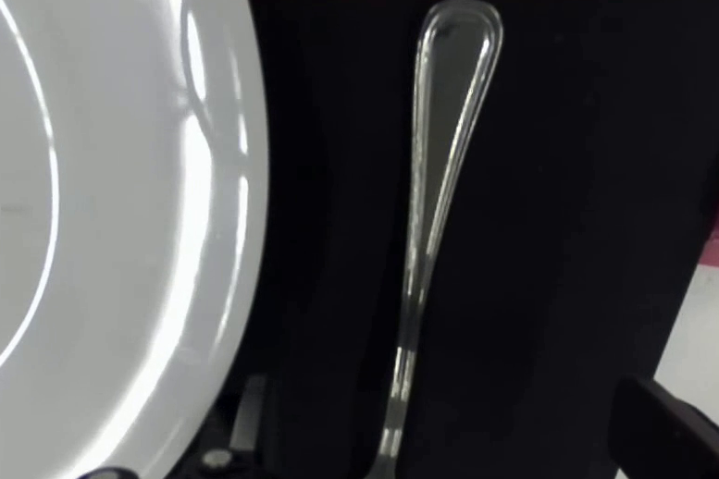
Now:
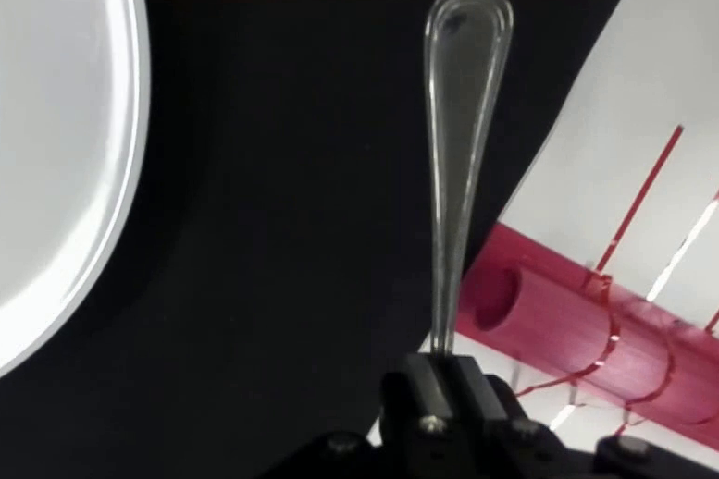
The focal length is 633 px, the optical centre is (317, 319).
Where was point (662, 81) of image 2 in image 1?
out of view
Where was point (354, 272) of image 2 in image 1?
[573, 224]
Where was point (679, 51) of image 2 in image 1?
out of view
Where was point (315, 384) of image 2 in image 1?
[545, 390]
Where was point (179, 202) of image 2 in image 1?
[319, 195]
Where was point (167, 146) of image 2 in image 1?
[285, 124]
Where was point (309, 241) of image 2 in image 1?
[502, 199]
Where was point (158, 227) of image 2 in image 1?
[299, 238]
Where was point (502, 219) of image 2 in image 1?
out of view
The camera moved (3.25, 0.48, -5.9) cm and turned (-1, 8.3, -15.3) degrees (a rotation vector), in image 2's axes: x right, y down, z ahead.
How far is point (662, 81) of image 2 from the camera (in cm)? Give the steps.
Match in image 1: out of view, so can't triangulate
Depth by eye ≈ 21.5 cm
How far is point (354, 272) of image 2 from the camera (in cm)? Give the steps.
Match in image 1: (573, 224)
Lens distortion: small
With the camera's turn undone = (573, 224) rotated by (1, -8.3, 15.3) degrees = (489, 274)
Disparity in x = 489 - 354 = 135 px
Pixels from centre = 489 - 317 = 172 px
Depth = (focal length · move right - pixels from centre · move ahead) / disparity = (633 · 3.25 - 172 · (-5.9)) / 135 = (2057.25 - (-1014.8)) / 135 = 3072.05 / 135 = 22.8 cm
